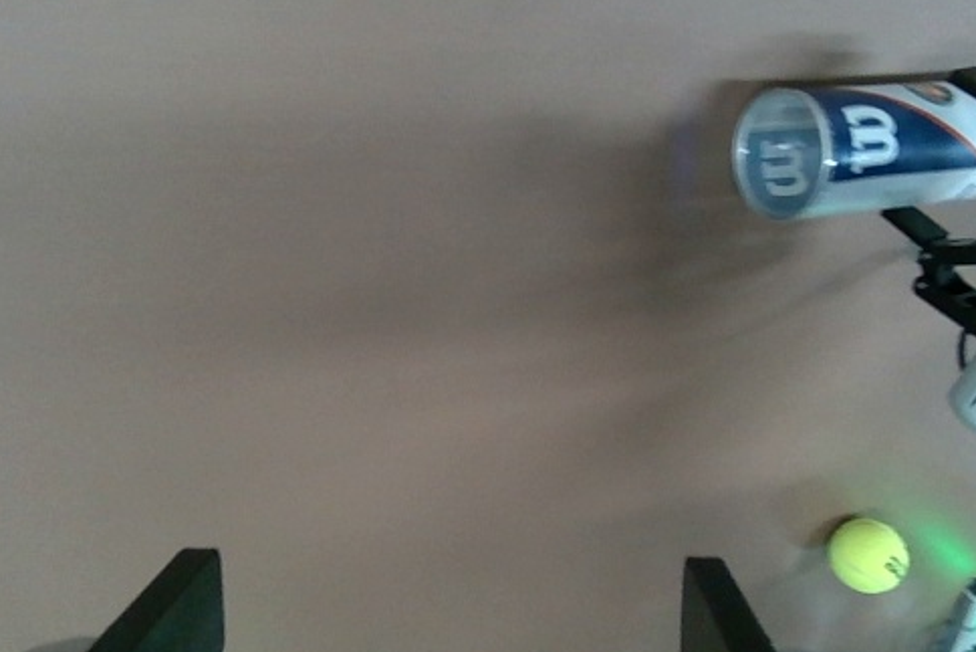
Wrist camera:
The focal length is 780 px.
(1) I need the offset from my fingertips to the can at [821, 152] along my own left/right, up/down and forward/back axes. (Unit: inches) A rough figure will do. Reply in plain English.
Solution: Move 7in right, 5in up and 9in forward.
